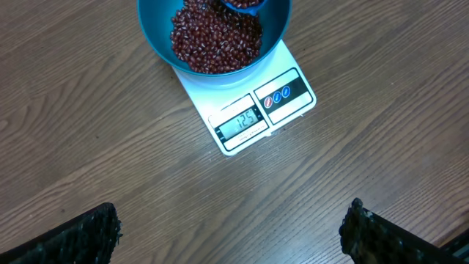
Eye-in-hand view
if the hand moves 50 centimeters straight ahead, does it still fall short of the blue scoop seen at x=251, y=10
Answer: No
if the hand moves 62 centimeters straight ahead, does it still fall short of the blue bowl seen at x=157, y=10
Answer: No
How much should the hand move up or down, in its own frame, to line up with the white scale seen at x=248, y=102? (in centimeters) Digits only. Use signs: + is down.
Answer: 3.6
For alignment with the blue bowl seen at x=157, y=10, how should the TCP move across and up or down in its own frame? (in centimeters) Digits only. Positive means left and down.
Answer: (9.5, -7.9)
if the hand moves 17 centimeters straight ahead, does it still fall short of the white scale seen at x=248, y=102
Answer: Yes
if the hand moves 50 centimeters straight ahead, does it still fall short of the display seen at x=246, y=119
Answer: No
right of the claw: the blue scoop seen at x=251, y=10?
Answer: Yes
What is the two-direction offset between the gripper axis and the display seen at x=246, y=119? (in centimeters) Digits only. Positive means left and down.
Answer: (-1.6, 5.8)
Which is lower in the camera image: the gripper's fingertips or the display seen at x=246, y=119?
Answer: The gripper's fingertips
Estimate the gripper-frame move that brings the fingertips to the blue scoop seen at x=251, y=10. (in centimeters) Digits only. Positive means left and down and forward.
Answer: (-1.8, -7.8, 21.2)
